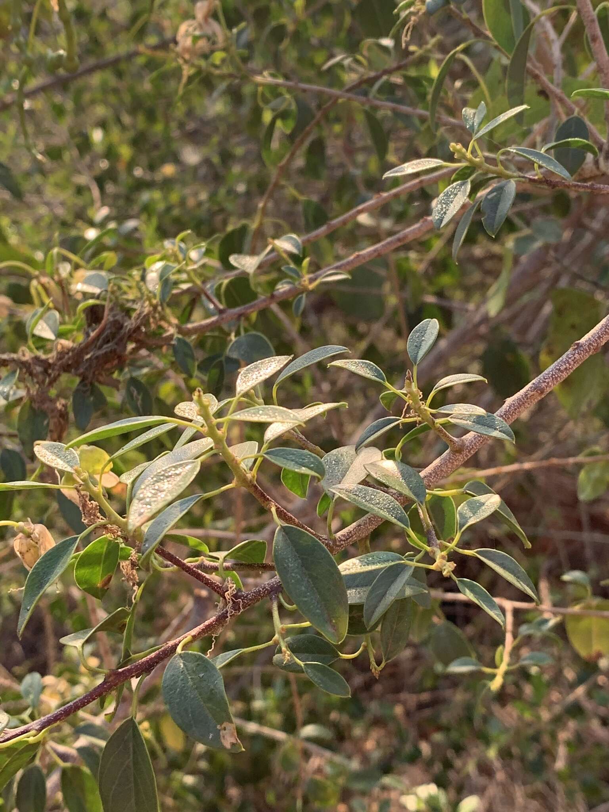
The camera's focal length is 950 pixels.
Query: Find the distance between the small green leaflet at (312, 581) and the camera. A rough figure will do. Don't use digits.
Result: Twenty-eight centimetres.
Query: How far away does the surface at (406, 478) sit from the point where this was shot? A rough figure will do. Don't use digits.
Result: Thirty centimetres.
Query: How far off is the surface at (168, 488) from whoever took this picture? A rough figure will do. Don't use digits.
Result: Twenty-seven centimetres.
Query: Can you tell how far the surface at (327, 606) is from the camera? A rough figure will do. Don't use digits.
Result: Twenty-eight centimetres.
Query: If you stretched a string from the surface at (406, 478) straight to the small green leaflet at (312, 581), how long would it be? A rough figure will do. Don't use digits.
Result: Five centimetres.
